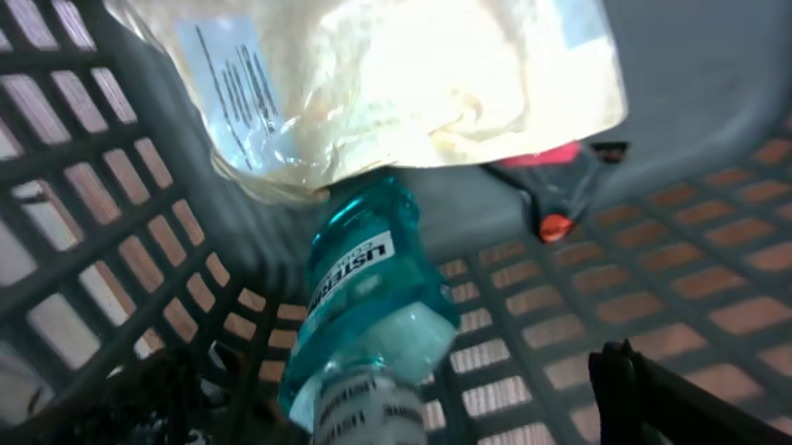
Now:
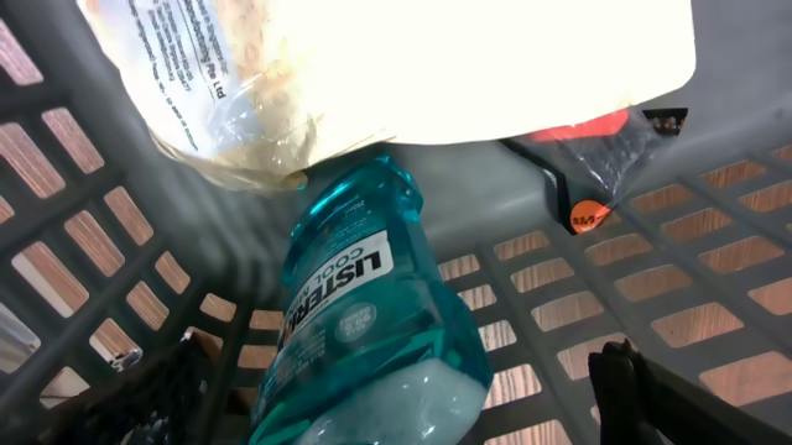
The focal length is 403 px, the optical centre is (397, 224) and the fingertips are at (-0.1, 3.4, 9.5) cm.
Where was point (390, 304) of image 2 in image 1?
[391, 272]
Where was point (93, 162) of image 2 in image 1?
[165, 180]
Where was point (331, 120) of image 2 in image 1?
[350, 148]
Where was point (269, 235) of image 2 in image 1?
[294, 243]
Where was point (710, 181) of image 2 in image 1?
[654, 200]
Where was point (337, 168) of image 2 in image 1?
[352, 187]
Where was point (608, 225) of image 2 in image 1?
[571, 235]
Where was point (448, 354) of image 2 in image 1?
[429, 301]
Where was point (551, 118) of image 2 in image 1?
[514, 148]
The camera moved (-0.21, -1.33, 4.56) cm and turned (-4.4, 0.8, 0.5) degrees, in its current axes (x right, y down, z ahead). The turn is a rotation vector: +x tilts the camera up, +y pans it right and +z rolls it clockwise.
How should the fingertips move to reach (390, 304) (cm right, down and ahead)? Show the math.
In image 1: (391, 272)
Lens distortion: small
Without the rotation = (391, 272) rotated by (4.4, -0.8, -0.5) degrees = (386, 241)
Parallax in y = 241 − 304 = -63 px
Pixels from centre = 241 − 224 = 17 px
Depth = (focal length × move down − pixels from centre × move ahead) / parallax = (403 × (-1.33) − 17 × 4.56) / (-63) = (-535.99 − 77.52) / (-63) = -613.51 / (-63) = 9.7 cm
Right of the camera = (x − centre x) × depth / focal length = (390 − 397) × 9.7 / 403 = -0.2 cm
Down from the camera = (y − centre y) × depth / focal length = (304 − 224) × 9.7 / 403 = 1.9 cm
From the fingertips = (right, down, depth) − fingertips = (-0.2, 1.9, 9.7) − (-0.1, 3.4, 9.5) = (-0.1, -1.5, 0.2) cm
Between the fingers? maybe
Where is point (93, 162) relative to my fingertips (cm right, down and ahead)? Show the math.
In image 1: (165, 180)
Lens distortion: small
Without the rotation = (165, 180) rotated by (4.4, -0.8, -0.5) degrees = (154, 150)
Parallax in x = 154 − 93 = 61 px
Pixels from centre = 154 − 397 = -243 px
Depth = (focal length × move right − pixels from centre × move ahead) / parallax = (403 × (-0.21) − (-243) × 4.56) / 61 = (-84.63 − (-1108.08)) / 61 = 1023.45 / 61 = 16.8 cm
Right of the camera ≈ -12.8 cm
Down from the camera ≈ -2.6 cm
From the fingertips = (right, down, depth) − fingertips = (-12.8, -2.6, 16.8) − (-0.1, 3.4, 9.5) = (-12.7, -6.0, 7.3) cm
Between the fingers? no
